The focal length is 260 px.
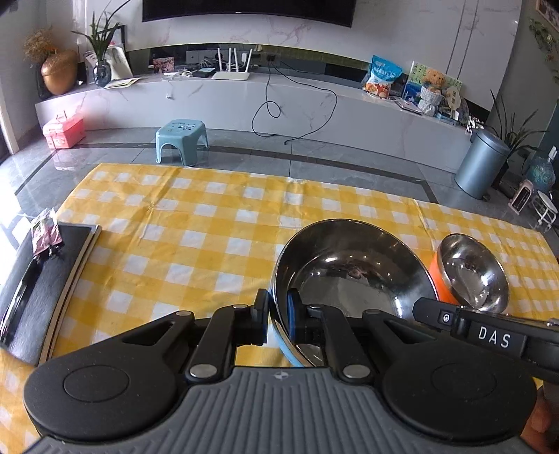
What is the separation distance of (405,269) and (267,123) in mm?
1315

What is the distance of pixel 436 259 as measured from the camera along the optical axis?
269mm

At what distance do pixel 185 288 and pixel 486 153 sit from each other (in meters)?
1.60

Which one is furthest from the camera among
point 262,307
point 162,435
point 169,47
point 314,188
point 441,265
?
point 169,47

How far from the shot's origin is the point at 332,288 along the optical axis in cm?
18.8

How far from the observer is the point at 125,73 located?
47.62 inches

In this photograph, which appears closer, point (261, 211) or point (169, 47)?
point (261, 211)

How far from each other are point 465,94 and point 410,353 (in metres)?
1.93

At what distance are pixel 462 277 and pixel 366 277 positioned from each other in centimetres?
19.7

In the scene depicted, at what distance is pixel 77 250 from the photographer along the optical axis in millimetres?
262

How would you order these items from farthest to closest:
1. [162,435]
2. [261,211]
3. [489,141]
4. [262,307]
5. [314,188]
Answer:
1. [489,141]
2. [314,188]
3. [261,211]
4. [262,307]
5. [162,435]

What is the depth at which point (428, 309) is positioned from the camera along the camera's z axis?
0.15 meters

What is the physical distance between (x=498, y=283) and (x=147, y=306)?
1.451 ft

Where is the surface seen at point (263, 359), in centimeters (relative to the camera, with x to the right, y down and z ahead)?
(-1.6, 12.4, 23.7)

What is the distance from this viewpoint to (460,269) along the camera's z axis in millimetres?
285

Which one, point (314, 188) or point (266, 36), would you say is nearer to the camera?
point (314, 188)

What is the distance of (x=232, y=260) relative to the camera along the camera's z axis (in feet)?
1.04

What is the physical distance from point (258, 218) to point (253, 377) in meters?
0.32

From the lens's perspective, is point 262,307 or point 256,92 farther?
point 256,92

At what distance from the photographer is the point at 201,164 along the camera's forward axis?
1137 mm

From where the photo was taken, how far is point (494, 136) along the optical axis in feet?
3.49

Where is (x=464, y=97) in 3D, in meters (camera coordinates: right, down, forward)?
(1.234, -0.907, 1.238)

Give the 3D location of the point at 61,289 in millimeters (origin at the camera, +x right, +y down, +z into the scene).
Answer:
(-258, 66, 222)
